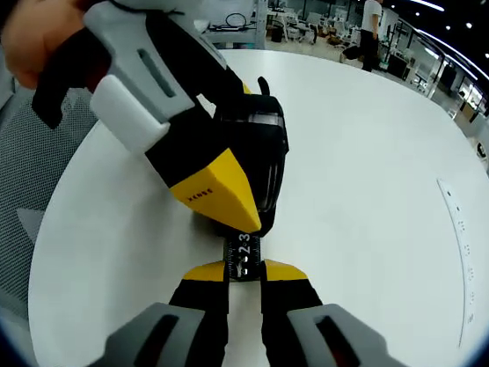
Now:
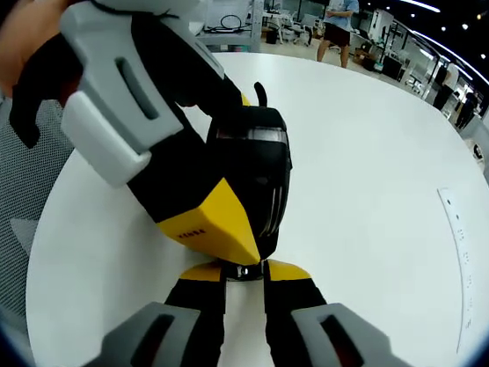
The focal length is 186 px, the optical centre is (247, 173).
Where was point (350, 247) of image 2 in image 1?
[349, 233]
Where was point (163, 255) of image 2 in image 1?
[168, 236]
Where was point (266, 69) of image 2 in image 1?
[271, 65]
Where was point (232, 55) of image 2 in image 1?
[237, 51]
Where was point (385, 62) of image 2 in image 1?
[390, 61]
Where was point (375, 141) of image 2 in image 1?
[376, 134]
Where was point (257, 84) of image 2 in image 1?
[260, 79]
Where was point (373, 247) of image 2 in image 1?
[371, 234]
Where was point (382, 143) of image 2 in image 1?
[382, 137]
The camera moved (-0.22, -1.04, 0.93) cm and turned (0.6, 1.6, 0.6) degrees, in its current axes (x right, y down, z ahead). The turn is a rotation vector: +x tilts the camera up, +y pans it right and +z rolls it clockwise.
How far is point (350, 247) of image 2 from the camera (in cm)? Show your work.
In image 1: (349, 233)
Lens distortion: too large to triangulate
Estimated depth ~ 13.4 cm
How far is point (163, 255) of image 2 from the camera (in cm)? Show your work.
In image 1: (168, 236)
Lens distortion: too large to triangulate
Estimated depth ~ 12.4 cm
